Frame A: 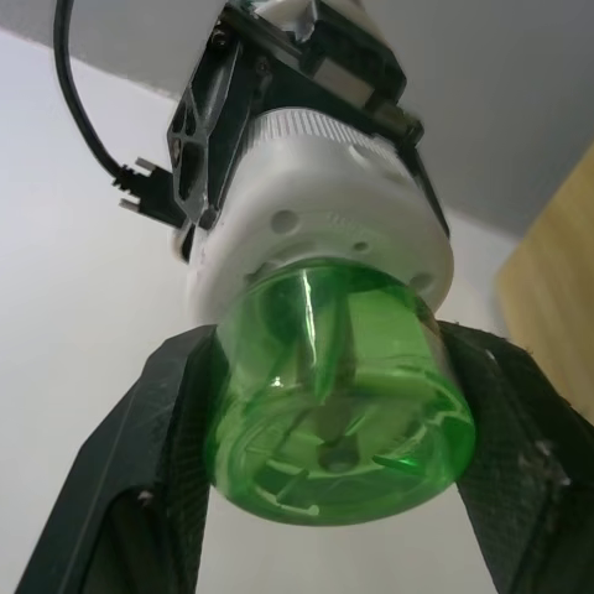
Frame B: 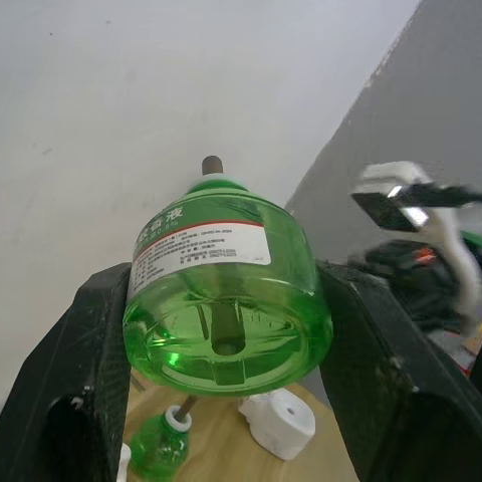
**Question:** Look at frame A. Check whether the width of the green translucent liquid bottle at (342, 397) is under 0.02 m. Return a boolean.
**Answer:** False

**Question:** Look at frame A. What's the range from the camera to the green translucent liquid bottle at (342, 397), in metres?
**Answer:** Roughly 0.073 m.

